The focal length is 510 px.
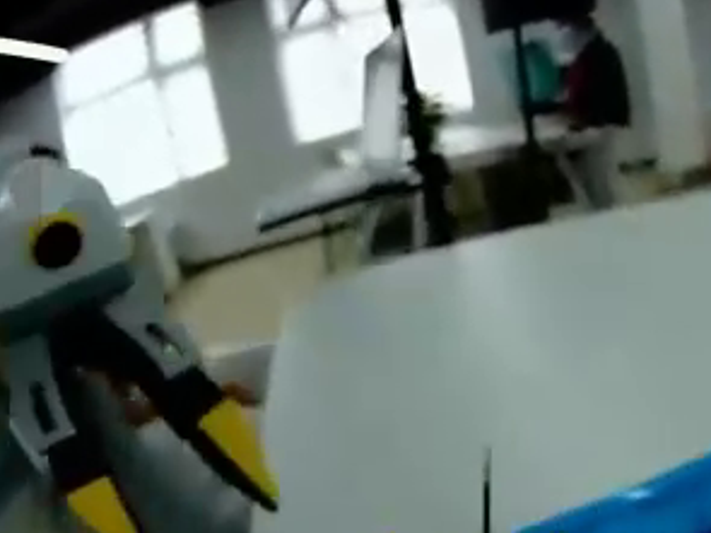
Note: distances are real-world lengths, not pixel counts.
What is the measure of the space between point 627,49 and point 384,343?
4.581m

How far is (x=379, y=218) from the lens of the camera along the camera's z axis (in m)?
2.356

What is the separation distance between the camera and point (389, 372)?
455mm

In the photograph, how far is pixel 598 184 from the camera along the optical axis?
2237 millimetres

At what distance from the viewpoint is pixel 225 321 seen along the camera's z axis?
3.127 meters

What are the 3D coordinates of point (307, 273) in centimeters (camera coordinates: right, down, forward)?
(-34.4, 4.9, 360.5)

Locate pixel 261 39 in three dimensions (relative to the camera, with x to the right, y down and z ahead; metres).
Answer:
(-0.892, -1.926, 4.060)

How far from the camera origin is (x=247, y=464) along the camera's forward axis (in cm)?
19.3

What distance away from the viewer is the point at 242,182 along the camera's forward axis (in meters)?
4.377

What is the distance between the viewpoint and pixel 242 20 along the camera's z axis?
4.017 meters

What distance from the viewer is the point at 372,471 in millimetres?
327

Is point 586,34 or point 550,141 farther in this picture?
point 586,34

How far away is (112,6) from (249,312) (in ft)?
10.585

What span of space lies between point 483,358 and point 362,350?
0.429 feet

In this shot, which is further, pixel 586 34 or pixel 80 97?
pixel 80 97

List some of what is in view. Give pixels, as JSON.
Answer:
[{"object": "tweezers", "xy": [488, 519]}]

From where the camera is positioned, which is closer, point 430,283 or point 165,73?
point 430,283

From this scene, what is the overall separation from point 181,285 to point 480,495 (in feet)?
14.264
